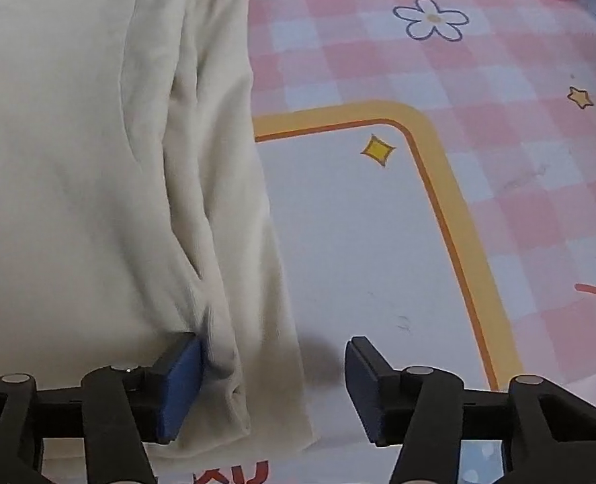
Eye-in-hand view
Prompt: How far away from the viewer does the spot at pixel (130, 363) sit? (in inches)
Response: 6

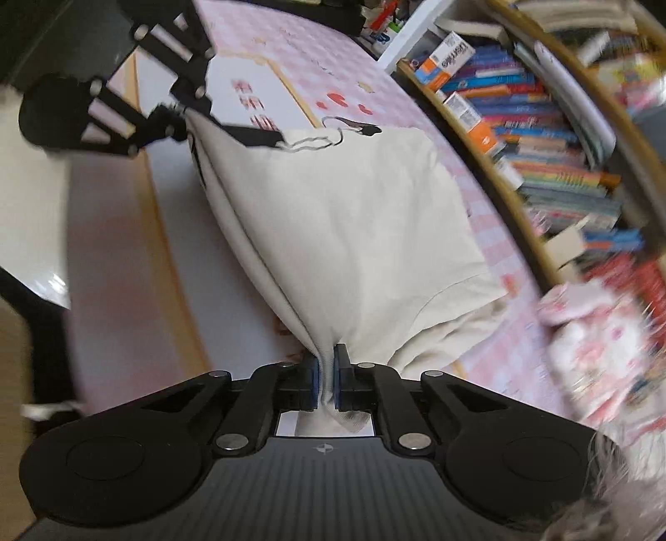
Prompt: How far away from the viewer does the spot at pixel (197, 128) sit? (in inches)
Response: 6

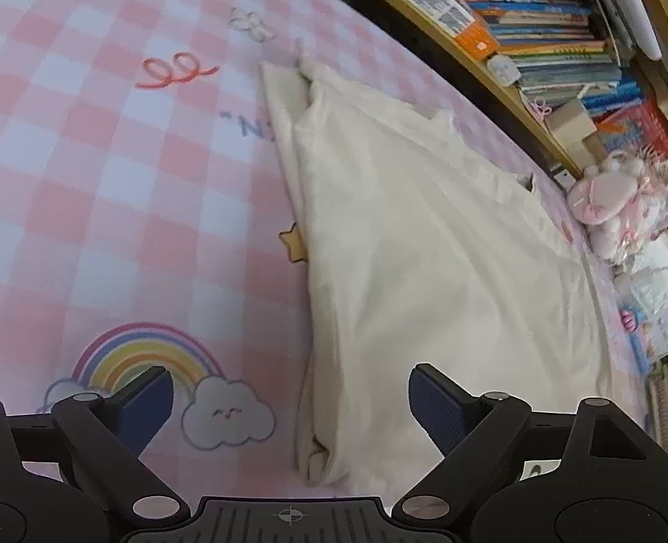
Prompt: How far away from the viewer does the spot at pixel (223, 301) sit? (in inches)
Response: 8

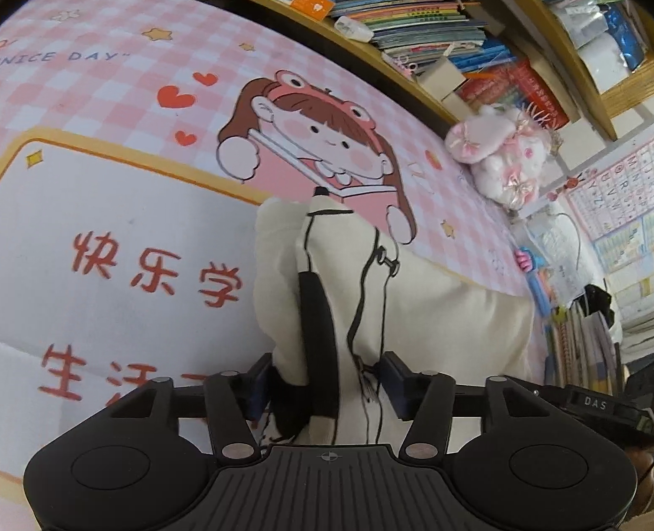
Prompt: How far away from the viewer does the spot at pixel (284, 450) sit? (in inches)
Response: 2

